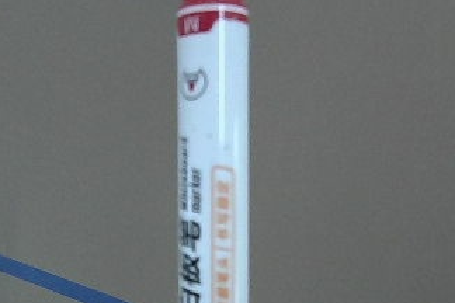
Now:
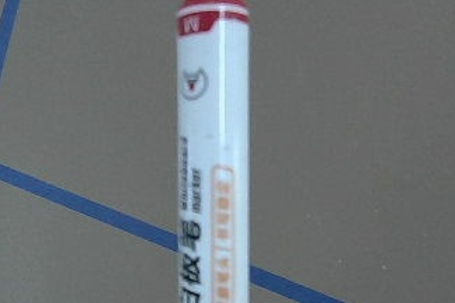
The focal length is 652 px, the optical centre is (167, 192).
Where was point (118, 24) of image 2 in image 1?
[33, 82]
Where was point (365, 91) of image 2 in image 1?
[278, 143]
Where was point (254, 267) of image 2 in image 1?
out of view
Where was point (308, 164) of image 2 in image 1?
hidden
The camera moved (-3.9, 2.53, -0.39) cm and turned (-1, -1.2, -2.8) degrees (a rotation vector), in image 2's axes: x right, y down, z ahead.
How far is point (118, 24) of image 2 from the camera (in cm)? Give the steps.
Same point in image 1: (33, 82)
Lens distortion: small
Corrected for the turn = (33, 82) rotated by (1, 1.2, 2.8) degrees = (53, 65)
Parallax in x = 53 - 118 = -65 px
Pixels from centre = 53 - 167 = -114 px
Depth = (focal length · move right - pixels from centre · move ahead) / parallax = (652 · (-3.9) - (-114) · (-0.39)) / (-65) = (-2542.8 - 44.46) / (-65) = -2587.26 / (-65) = 39.8 cm
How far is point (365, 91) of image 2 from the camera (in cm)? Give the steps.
Same point in image 1: (278, 143)
Lens distortion: small
Corrected for the turn = (278, 143) rotated by (1, 1.2, 2.8) degrees = (295, 137)
Parallax in x = 295 - 365 = -70 px
Pixels from centre = 295 - 167 = 128 px
Depth = (focal length · move right - pixels from centre · move ahead) / parallax = (652 · (-3.9) - 128 · (-0.39)) / (-70) = (-2542.8 - (-49.92)) / (-70) = -2492.88 / (-70) = 35.6 cm
